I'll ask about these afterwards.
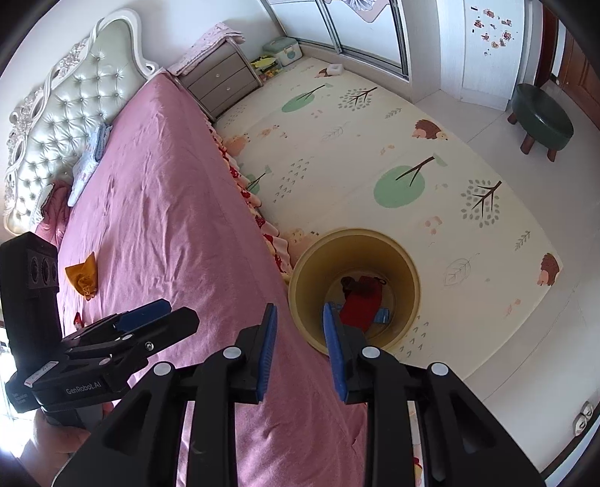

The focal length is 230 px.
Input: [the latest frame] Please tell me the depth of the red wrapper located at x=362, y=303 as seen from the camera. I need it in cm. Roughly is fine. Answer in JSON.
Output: {"value_cm": 65}
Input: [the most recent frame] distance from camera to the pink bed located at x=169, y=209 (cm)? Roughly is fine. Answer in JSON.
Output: {"value_cm": 39}
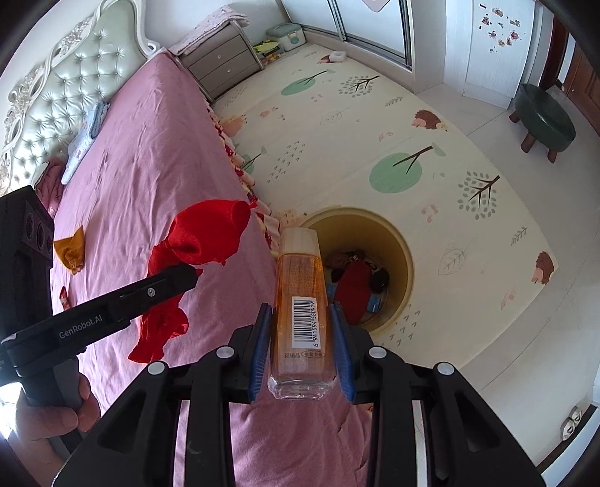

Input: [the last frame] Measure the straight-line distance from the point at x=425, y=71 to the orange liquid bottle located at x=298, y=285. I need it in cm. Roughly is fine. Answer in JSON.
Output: {"value_cm": 118}
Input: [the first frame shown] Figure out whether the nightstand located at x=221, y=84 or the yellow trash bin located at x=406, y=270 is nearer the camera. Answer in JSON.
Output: {"value": "yellow trash bin"}
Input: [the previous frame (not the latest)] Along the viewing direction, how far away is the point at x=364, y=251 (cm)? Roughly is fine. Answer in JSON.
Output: {"value_cm": 59}
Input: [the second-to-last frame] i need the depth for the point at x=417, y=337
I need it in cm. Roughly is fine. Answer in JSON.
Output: {"value_cm": 61}
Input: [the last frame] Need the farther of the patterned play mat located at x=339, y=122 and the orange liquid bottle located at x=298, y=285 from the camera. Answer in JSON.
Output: {"value": "patterned play mat"}
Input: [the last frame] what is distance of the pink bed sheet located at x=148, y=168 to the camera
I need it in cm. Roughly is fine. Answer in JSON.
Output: {"value_cm": 38}
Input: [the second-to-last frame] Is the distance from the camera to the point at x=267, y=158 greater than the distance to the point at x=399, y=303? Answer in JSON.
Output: {"value": true}
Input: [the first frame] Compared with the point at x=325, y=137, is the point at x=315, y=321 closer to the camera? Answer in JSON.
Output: {"value": true}
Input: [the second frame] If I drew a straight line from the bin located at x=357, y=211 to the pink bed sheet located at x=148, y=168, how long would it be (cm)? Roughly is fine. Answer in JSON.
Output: {"value_cm": 45}
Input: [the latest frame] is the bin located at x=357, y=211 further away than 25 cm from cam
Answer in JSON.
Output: {"value": true}
